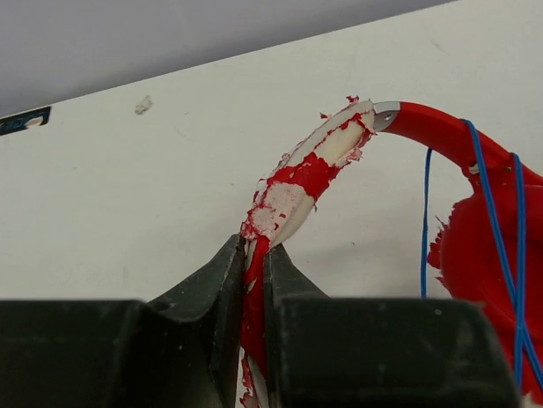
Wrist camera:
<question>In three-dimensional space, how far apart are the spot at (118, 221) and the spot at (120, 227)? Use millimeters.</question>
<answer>9 mm</answer>
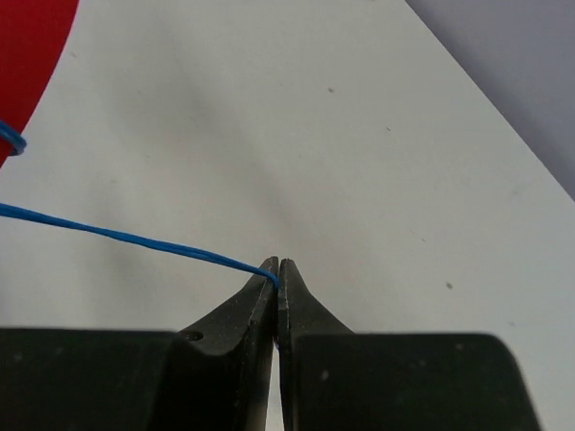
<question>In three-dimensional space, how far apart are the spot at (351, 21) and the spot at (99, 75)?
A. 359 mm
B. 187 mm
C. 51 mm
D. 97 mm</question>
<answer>A.</answer>
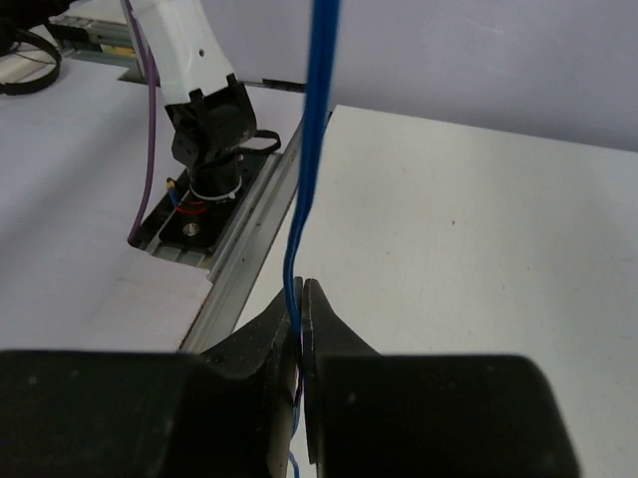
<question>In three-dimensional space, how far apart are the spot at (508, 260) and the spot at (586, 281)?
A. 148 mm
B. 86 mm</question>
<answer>B.</answer>
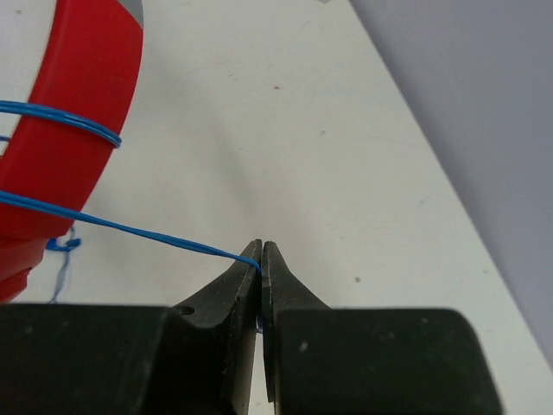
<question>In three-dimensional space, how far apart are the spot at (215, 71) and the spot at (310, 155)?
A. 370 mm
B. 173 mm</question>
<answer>B.</answer>
